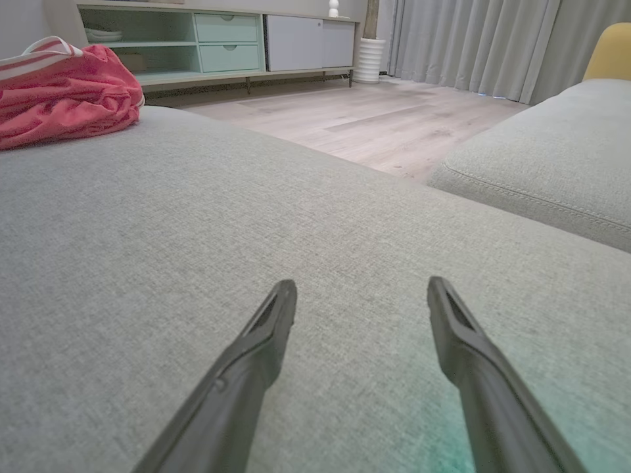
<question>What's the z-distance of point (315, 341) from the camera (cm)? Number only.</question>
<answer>11.9</answer>
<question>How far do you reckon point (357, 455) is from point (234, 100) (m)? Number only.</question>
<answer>2.431</answer>
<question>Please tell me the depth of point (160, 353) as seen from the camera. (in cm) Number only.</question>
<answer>11.8</answer>
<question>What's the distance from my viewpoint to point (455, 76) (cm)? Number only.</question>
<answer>323.0</answer>
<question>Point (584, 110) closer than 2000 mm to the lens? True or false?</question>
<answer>true</answer>
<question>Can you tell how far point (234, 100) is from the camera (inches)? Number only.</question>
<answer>89.1</answer>
